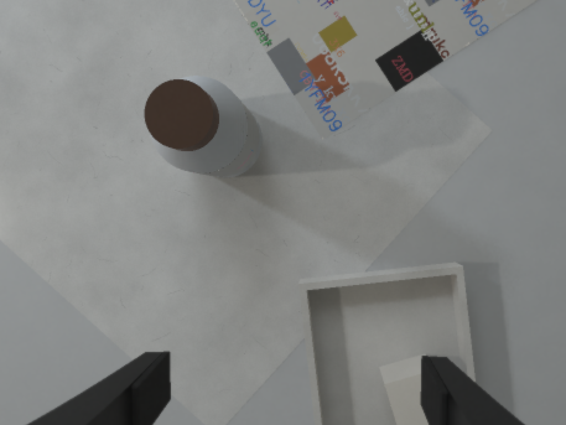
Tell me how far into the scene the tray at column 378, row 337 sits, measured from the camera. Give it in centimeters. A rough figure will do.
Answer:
32 cm.
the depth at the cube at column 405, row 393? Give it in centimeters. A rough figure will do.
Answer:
29 cm.
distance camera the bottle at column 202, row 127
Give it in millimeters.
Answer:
223 mm.
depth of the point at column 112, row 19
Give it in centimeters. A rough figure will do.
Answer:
33 cm.
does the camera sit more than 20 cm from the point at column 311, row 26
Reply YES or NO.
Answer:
YES.
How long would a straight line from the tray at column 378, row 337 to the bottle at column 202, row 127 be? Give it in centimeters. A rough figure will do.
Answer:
17 cm.
